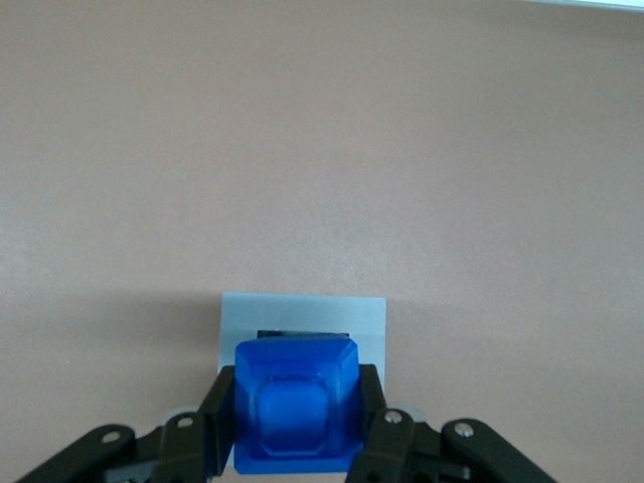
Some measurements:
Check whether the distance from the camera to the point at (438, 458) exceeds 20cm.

no

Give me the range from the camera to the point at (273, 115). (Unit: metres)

approximately 0.311m

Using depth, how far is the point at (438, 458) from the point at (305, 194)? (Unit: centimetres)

approximately 23.2cm

